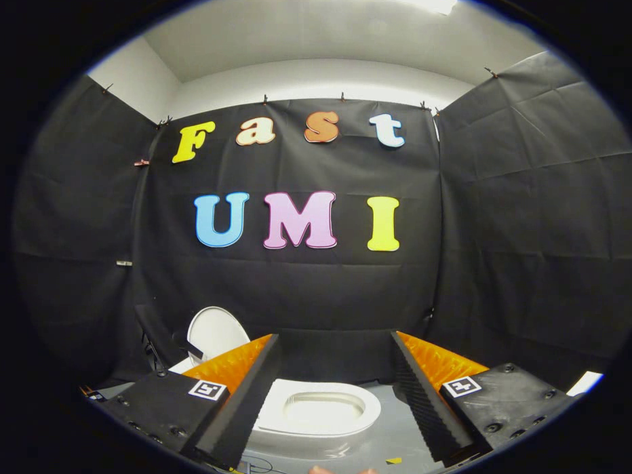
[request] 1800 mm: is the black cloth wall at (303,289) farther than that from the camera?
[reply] no
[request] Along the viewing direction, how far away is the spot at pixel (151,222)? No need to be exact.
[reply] Looks like 1115 mm.
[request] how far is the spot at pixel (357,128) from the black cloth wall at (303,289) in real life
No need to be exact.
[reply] About 1062 mm, straight-line.
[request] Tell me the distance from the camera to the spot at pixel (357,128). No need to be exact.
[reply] Around 1097 mm.
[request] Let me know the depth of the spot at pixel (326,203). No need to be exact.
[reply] It's about 1081 mm away.
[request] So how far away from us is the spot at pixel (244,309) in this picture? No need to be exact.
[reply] It's about 1079 mm away.
